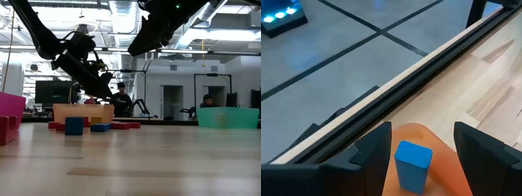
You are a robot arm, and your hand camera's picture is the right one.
What's the hand-relative offset to the blue block near 413,162?
a. 0.6 cm left, 2.7 cm up, 0.3 cm forward b. 0.6 cm left, 2.7 cm down, 0.3 cm forward
b.
How far ahead of the fingertips is the black rail near 412,81, measured along the gripper's pointing direction?
a. 7.8 cm b. 15.4 cm
b.
Where does the black rail near 412,81 sit laterally compared with the fingertips? (Unit: cm)
0.5 cm left
